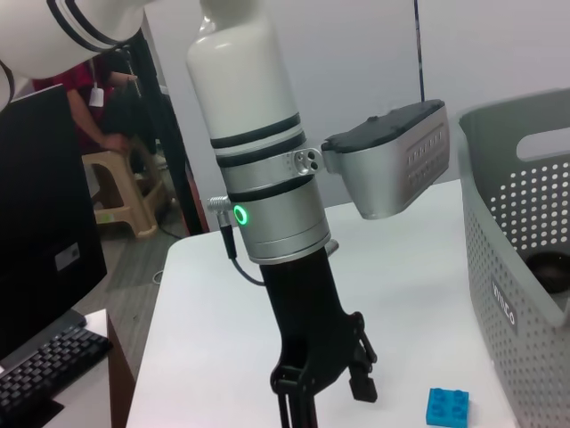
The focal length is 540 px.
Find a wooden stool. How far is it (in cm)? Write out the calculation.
Location: (143, 196)
Endpoints: (119, 154), (138, 237)
Span in the image = √((138 − 119)² + (237 − 154)²) = 85 px
Physical span ≈ 43.5 cm
Depth = focal length × physical span / span in the image = 540 × 43.5 / 85 = 276.4 cm
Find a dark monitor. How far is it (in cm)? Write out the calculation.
Location: (52, 262)
Endpoints: (52, 87), (52, 321)
Span in the image = 321 − 87 = 234 px
Physical span ≈ 38.2 cm
Depth = focal length × physical span / span in the image = 540 × 38.2 / 234 = 88.2 cm
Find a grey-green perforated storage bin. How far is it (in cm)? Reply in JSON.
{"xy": [515, 198], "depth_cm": 53.8}
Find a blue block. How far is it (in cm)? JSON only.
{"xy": [448, 406], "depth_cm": 44.2}
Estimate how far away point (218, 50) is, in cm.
31.7
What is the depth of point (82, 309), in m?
2.202
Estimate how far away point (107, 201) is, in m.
2.815
